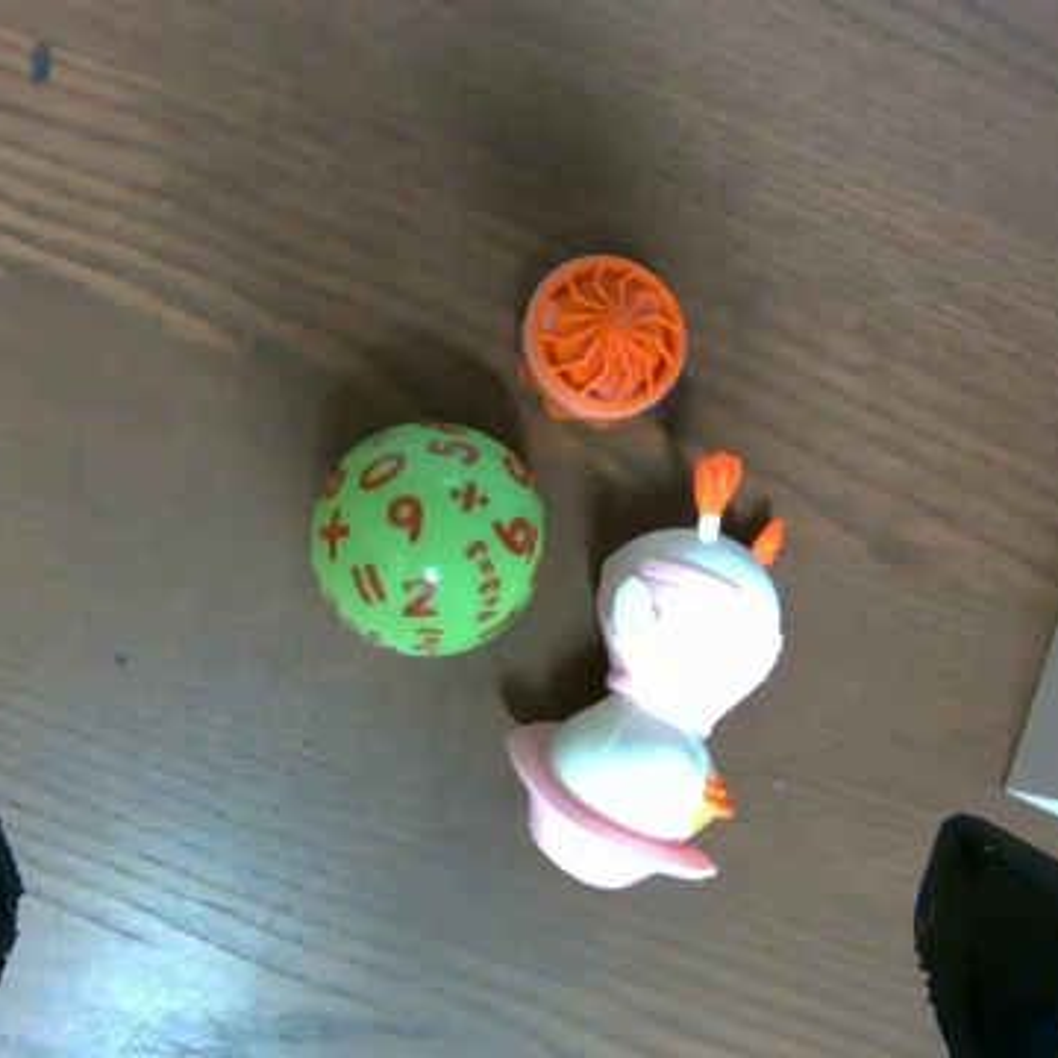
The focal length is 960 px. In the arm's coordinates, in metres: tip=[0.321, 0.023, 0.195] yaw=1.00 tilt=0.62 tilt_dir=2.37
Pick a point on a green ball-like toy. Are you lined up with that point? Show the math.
Green ball-like toy: at (427, 512)
Going straight down, the gripper lands at: (350, 735)
Error right in the picture ≈ 0.014 m
Error up in the picture ≈ 0.059 m
Picture right, in the arm's axes = (cos(yaw), sin(yaw)) = (cos(1.00), sin(1.00)) = (0.540, 0.841)
Picture up, in the arm's axes = (-sin(yaw), cos(yaw)) = (-0.841, 0.540)
Move = error right × picture right + error up × picture up = 0.014 × (0.540, 0.841) + 0.059 × (-0.841, 0.540) = (-0.042, 0.044) m
Goal = tip + move = (0.321, 0.023) + (-0.042, 0.044) = (0.279, 0.067) m
Length of the move = √((-0.042)² + 0.044²) = 0.061 m
Lined up (within 0.02 m)? 0.061 ≥ 0.02, so no
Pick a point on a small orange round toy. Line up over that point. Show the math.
Small orange round toy: at (603, 324)
Going straight down, the gripper lands at: (350, 735)
Error right in the picture ≈ 0.073 m
Error up in the picture ≈ 0.127 m
Picture right, in the arm's axes = (cos(yaw), sin(yaw)) = (cos(1.00), sin(1.00)) = (0.540, 0.841)
Picture up, in the arm's axes = (-sin(yaw), cos(yaw)) = (-0.841, 0.540)
Move = error right × picture right + error up × picture up = 0.073 × (0.540, 0.841) + 0.127 × (-0.841, 0.540) = (-0.067, 0.130) m
Goal = tip + move = (0.321, 0.023) + (-0.067, 0.130) = (0.254, 0.153) m
Length of the move = √((-0.067)² + 0.130²) = 0.146 m
Already lined up (within 0.02 m)? 0.146 ≥ 0.02, so no
